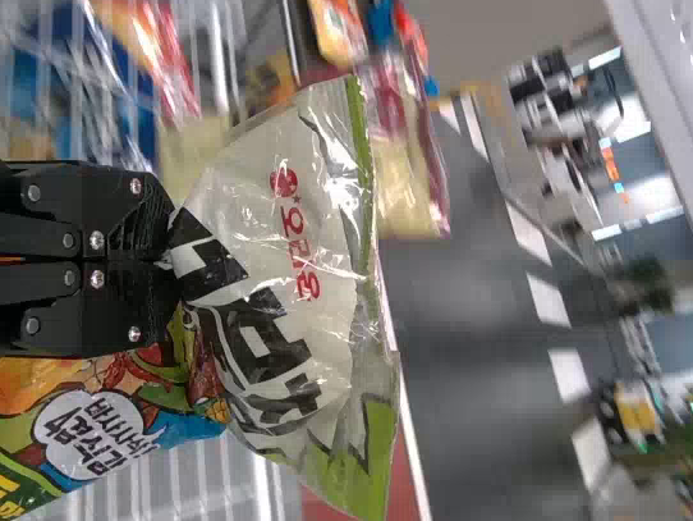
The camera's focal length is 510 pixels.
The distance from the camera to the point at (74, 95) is 44 centimeters.
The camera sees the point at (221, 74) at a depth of 52 centimeters.
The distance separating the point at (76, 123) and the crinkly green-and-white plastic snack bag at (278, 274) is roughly 38 centimeters.
